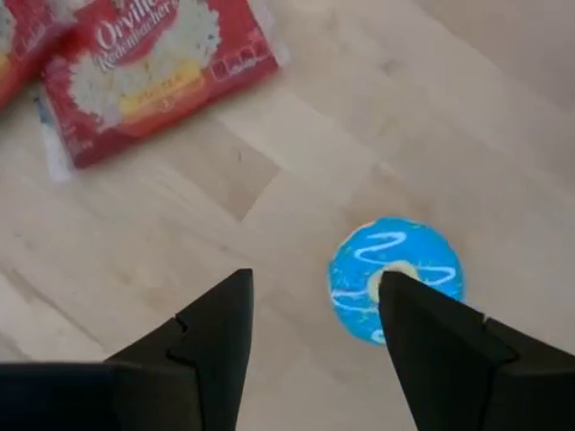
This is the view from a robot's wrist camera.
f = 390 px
Is the spot at x=478, y=401 nearer to the point the photo was taken from than the blue-iced doughnut at x=369, y=259? Write 1 for yes and 0 for no.
1
How much is the distance from the spot at x=415, y=101 to the blue-iced doughnut at x=369, y=259? Tell me briefly.
About 11.4 centimeters.
Estimate how far from the lens the spot at x=351, y=192 is. Tell me briefly.
27.2 centimeters.
State how much farther from the camera the spot at x=13, y=145 is than the spot at x=562, y=374. Tell me briefly.
Roughly 24.8 centimeters.
Please report the distance between the lens and the spot at x=415, y=101. Tell me briefly.
I'd say 26.6 centimeters.
how far away is the spot at x=295, y=194 from the camera in this shot
Tell me briefly.
It's about 27.6 centimeters away.
Let me know the depth of the spot at x=342, y=217. Tell me briefly.
27.4 centimeters, roughly.
Give the 3D distance separating the spot at x=13, y=145 and the spot at x=562, y=374. Tell me briefly.
Approximately 35.9 centimeters.
